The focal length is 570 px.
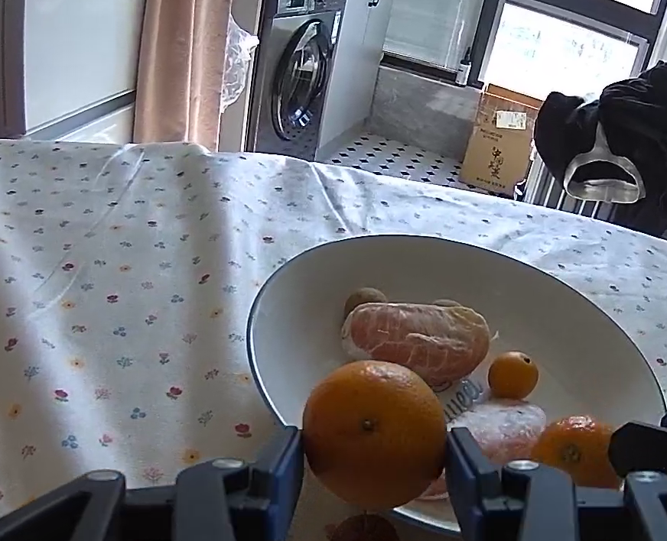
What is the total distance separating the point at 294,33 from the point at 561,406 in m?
1.66

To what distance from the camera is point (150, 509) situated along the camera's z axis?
3.44 inches

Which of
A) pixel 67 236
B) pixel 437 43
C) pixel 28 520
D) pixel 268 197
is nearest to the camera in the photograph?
pixel 28 520

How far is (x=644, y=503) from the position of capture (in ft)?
0.24

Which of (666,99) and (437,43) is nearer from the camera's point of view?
(666,99)

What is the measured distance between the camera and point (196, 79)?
1216 millimetres

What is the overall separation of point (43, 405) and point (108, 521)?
0.564 ft

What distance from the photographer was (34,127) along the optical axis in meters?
0.88

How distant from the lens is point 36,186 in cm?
40.4

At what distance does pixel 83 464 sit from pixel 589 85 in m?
2.85

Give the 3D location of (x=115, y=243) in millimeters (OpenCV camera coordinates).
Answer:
(-141, -19, 351)

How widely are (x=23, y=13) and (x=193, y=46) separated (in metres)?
0.46

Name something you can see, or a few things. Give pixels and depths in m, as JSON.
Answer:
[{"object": "flowered counter", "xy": [1, 331], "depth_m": 0.254}, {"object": "plate", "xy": [583, 323], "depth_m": 0.304}, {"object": "pale peeled segment", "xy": [499, 422], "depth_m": 0.239}]

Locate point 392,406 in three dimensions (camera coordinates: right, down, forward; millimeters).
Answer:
(14, 32, 130)

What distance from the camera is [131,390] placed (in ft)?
0.83

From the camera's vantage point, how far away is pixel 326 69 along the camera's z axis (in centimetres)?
204.4

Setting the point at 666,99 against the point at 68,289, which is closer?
the point at 68,289

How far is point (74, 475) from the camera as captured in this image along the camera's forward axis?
0.647 feet
